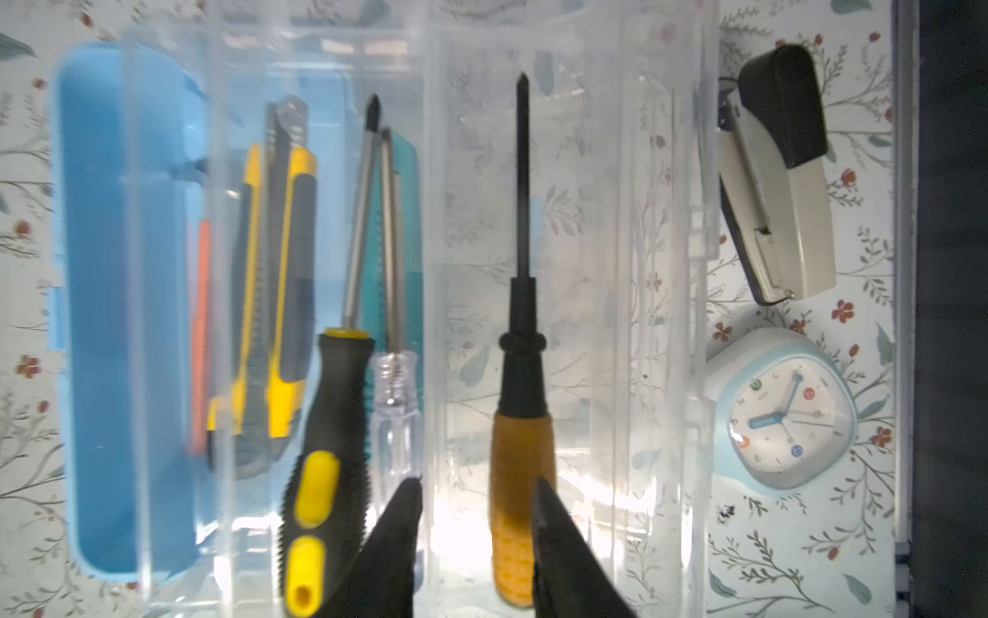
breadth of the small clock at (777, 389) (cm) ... 9.2
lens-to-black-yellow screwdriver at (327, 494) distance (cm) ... 10.3
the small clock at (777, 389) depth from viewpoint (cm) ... 23.5
